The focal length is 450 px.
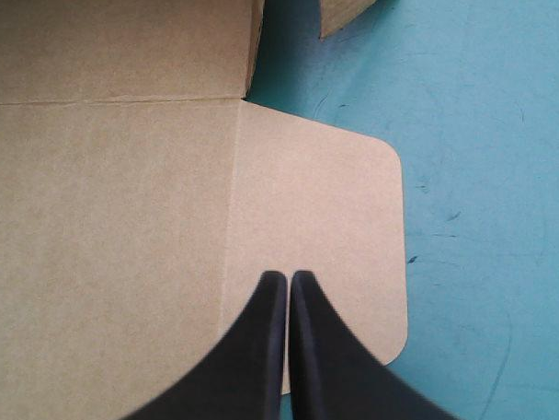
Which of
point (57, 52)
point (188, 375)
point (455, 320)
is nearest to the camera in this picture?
point (188, 375)

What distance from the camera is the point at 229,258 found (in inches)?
10.20

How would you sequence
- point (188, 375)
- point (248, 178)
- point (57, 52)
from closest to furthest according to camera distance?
point (188, 375), point (248, 178), point (57, 52)

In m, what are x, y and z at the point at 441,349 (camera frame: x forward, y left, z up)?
(0.233, -0.081, -0.069)

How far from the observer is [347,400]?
0.067 m

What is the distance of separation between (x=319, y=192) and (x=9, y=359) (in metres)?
0.196

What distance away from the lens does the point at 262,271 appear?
0.255 metres

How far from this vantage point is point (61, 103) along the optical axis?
0.302 m

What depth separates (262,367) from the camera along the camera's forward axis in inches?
3.02

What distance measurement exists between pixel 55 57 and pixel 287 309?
292mm

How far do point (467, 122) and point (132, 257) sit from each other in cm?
20.9

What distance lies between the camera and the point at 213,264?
259 mm

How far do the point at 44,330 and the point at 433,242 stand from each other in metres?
0.221

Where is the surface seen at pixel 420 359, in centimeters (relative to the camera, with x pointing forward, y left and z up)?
(23.3, -7.1, -7.5)

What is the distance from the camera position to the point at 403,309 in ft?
0.787

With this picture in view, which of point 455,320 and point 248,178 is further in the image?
point 248,178

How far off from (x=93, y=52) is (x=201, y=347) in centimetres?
21.0

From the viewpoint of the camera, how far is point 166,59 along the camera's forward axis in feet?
0.986

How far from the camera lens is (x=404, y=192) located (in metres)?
0.256

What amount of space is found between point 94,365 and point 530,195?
0.253 m

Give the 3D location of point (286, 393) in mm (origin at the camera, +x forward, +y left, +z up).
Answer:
(111, -2, -43)

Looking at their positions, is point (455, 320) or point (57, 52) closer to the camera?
point (455, 320)

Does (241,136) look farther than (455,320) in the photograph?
Yes
